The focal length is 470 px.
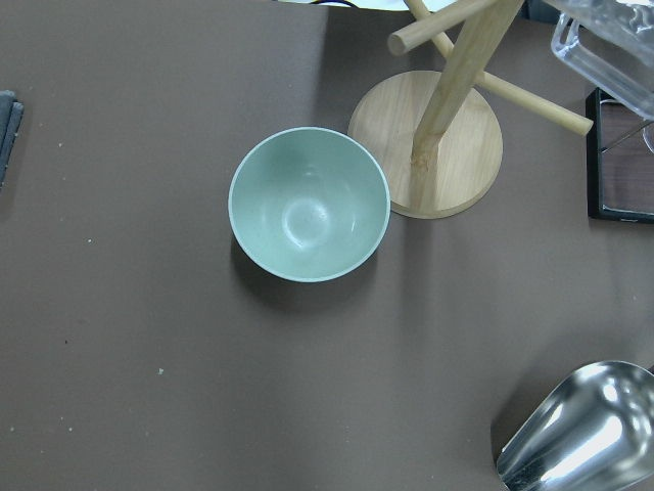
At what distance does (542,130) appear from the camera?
472mm

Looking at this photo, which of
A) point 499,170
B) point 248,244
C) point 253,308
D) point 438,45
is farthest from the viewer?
point 499,170

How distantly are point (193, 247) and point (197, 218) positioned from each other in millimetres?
28

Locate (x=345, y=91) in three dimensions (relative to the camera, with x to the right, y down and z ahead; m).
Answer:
(0.018, -0.154, 0.476)

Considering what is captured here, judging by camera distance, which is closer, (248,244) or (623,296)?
(248,244)

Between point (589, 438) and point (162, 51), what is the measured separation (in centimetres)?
53.5

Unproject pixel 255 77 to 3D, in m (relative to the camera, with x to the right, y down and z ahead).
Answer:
(-0.073, -0.168, 0.478)

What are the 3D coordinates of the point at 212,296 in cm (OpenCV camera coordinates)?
(-10.6, 4.7, 43.1)

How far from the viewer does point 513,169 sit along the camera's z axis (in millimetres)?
463

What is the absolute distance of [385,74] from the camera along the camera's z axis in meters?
0.481

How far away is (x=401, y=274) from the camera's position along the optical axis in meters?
0.438

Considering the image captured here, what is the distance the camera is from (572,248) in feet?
1.468

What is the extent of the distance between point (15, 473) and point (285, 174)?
343 mm

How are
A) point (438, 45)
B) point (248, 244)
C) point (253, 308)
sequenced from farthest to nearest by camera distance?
point (253, 308)
point (248, 244)
point (438, 45)

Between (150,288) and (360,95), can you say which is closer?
(150,288)

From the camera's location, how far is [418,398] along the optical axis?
416mm

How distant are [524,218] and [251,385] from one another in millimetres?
297

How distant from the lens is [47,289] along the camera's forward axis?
1.406 ft

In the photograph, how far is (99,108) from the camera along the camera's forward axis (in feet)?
1.532

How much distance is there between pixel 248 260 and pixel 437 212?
0.182 m

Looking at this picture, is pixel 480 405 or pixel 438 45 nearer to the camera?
pixel 438 45

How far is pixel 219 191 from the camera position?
45.2 centimetres

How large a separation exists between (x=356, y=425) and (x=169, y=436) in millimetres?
161
